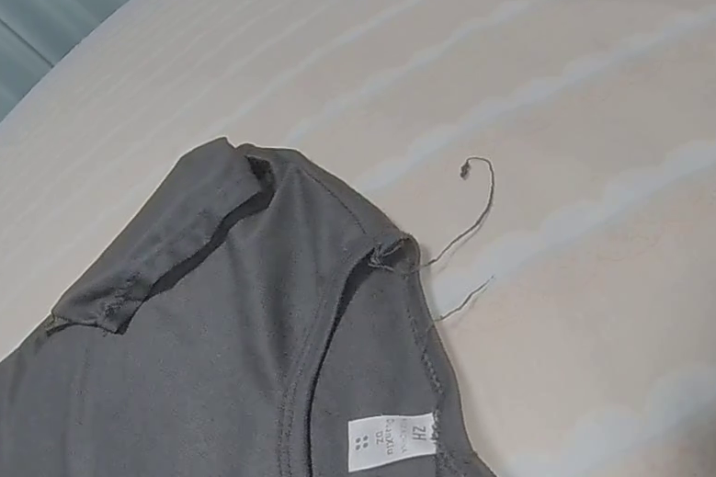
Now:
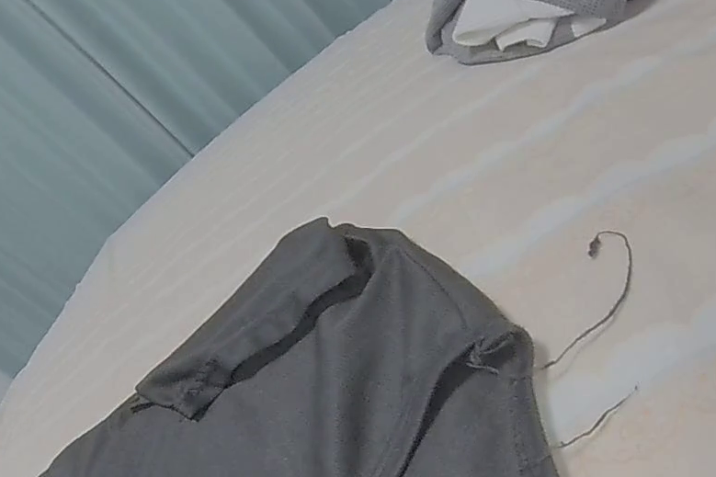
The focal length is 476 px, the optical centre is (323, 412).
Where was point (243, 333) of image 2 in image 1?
[160, 248]
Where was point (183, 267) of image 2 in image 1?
[68, 188]
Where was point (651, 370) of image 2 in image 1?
[507, 265]
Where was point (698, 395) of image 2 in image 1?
[541, 282]
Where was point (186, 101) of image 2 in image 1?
[46, 11]
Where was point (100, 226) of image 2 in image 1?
out of view
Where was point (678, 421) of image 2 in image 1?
[527, 300]
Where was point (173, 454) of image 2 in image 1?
[103, 367]
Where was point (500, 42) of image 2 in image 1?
out of view
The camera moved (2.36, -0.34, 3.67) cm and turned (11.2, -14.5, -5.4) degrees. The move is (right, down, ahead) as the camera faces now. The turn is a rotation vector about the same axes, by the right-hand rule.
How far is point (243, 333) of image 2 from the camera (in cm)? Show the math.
Same point in image 1: (160, 248)
Lens distortion: too large to triangulate
Estimated depth ≈ 24.2 cm
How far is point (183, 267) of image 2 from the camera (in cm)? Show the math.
Same point in image 1: (68, 188)
Lens distortion: too large to triangulate
Estimated depth ≈ 48.3 cm
